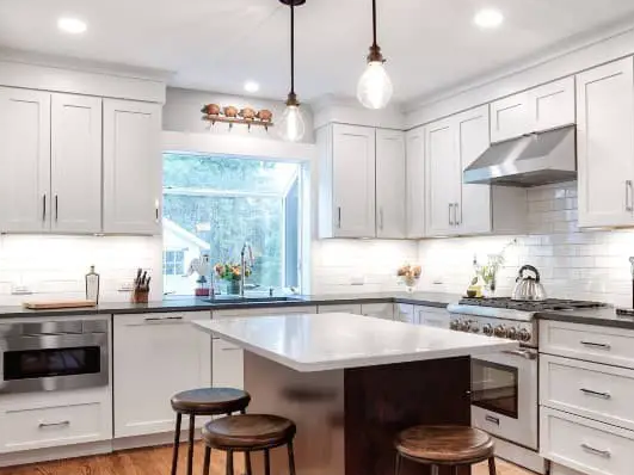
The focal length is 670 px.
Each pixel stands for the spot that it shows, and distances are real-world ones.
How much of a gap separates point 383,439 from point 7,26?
3.27 meters

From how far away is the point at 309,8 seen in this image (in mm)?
3664

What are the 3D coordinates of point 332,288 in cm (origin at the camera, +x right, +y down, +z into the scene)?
(15, 45, 590)

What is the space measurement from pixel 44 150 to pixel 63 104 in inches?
13.4

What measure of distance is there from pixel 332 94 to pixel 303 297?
1670mm

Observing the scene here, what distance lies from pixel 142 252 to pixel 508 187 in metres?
2.77

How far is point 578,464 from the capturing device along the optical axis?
11.4 feet

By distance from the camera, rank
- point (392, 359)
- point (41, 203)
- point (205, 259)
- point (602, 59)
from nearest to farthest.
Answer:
1. point (392, 359)
2. point (602, 59)
3. point (41, 203)
4. point (205, 259)

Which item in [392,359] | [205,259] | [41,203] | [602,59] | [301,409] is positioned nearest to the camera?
[392,359]

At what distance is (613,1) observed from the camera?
3.46m

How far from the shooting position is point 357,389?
95.0 inches

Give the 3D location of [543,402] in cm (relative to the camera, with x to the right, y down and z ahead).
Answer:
(131, 96, 373)

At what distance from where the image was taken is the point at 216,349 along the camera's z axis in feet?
15.4

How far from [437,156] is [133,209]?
2.37 meters

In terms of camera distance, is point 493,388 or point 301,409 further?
point 493,388

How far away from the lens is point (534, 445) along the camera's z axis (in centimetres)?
378

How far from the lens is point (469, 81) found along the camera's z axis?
16.3ft

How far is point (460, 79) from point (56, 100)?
2822mm

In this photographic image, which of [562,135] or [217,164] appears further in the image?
[217,164]

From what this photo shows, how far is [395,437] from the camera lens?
2.34 meters

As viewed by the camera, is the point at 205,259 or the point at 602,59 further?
the point at 205,259

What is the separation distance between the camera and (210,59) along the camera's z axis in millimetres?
4626

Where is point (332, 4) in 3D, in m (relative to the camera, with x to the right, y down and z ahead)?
(0.09, -1.23, 3.58)
